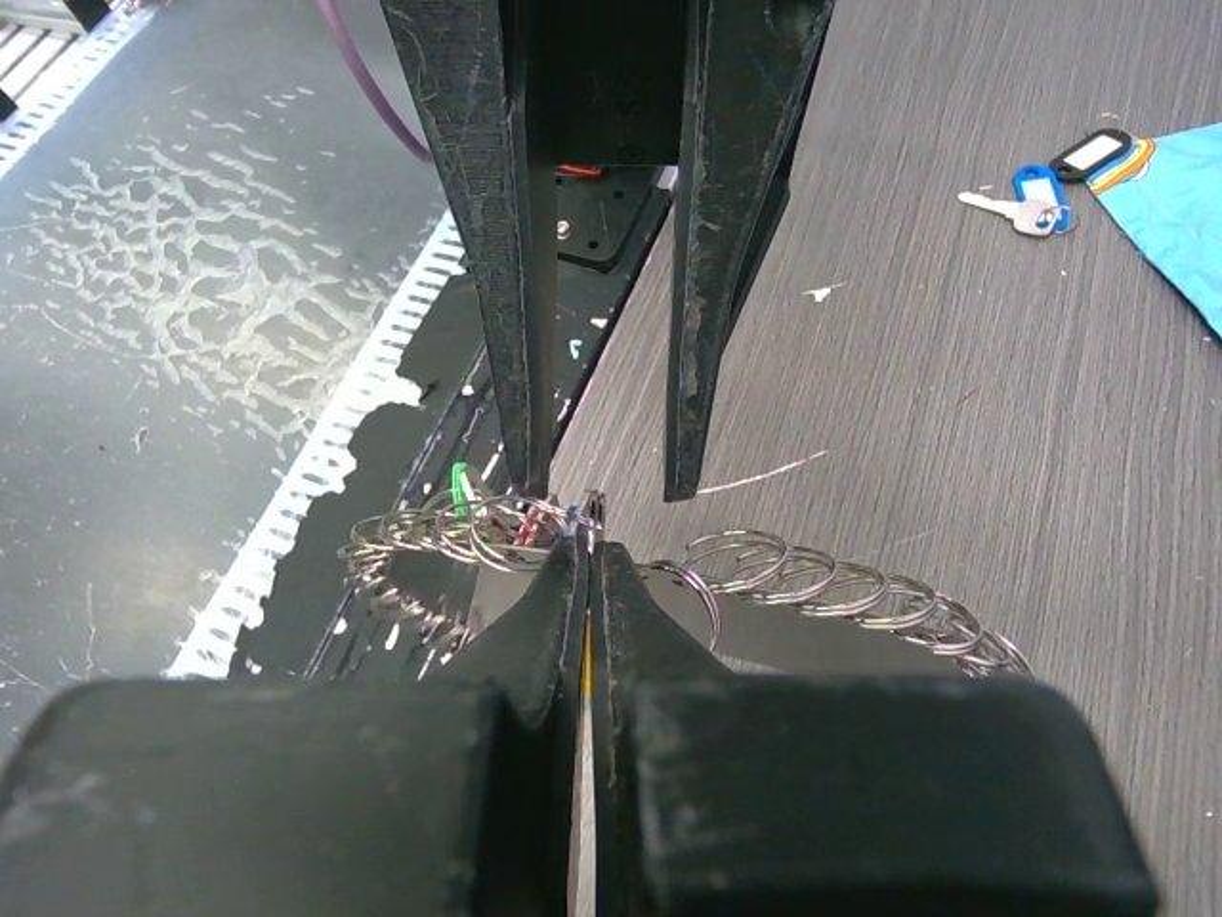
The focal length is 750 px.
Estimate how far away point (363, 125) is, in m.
0.51
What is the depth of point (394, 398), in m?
0.41
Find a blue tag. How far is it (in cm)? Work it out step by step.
Position in the image: (1037, 182)
Edges: (1018, 170), (1070, 215)
Span in pixels = sqrt((1070 - 1018)**2 + (215 - 170)**2) = 69 px
Physical span ~ 4.0 cm
Distance = focal length * physical span / span in pixels = 750 * 4.0 / 69 = 43.5 cm
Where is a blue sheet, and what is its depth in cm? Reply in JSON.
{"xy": [1159, 191], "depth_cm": 40.7}
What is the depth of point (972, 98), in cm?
45.9
